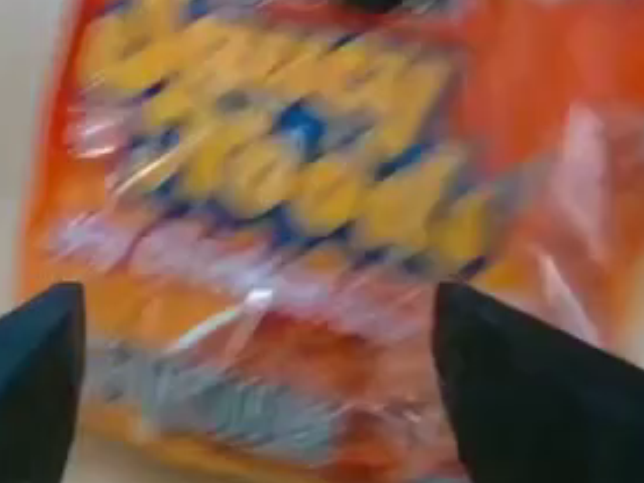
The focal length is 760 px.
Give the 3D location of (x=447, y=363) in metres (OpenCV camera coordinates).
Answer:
(0.016, 0.016, 0.106)

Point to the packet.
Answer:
(296, 172)

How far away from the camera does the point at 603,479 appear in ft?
0.251

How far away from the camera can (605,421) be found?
0.247 feet

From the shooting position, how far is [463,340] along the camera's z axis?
10.1 cm

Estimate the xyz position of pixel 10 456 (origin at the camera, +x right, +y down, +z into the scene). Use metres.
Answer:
(-0.031, 0.022, 0.073)

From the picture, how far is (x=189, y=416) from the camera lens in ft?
0.460

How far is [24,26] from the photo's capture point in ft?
0.738

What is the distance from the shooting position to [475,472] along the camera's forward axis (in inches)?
3.97

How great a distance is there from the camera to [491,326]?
0.313ft

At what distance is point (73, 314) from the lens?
9.4 centimetres
